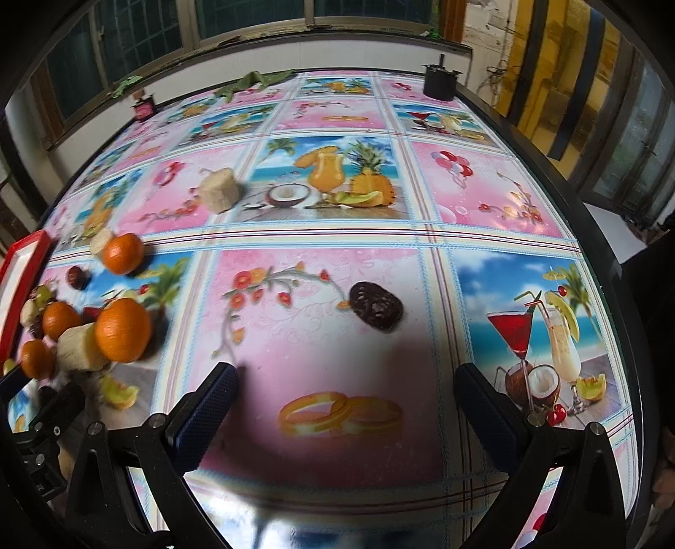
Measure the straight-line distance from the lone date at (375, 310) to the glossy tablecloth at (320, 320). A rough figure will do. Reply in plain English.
Somewhere around 0.03 m.
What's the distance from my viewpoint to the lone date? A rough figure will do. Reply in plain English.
0.12 m, roughly.
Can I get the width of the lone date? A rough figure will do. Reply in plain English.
Best guess: 0.02 m.
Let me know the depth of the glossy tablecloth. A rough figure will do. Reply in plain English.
About 0.13 m.
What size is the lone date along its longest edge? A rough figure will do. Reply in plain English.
Around 0.03 m, longest side.
